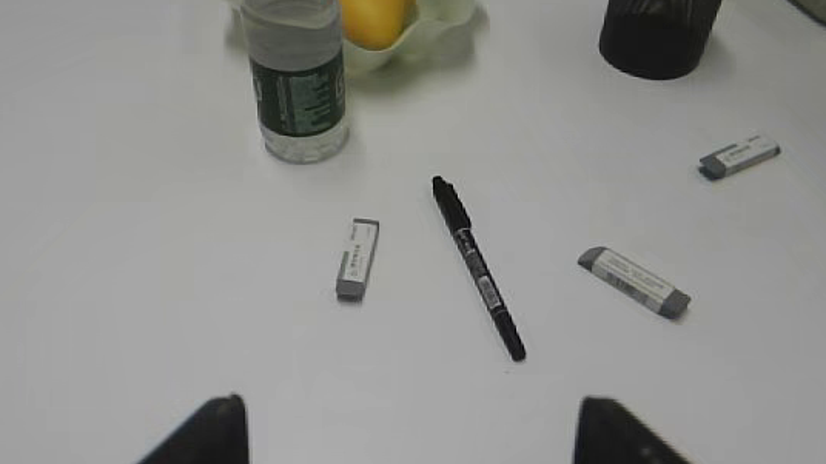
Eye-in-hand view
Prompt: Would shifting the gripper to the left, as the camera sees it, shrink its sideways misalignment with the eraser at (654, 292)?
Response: No.

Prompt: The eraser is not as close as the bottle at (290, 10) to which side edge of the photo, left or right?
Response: Left.

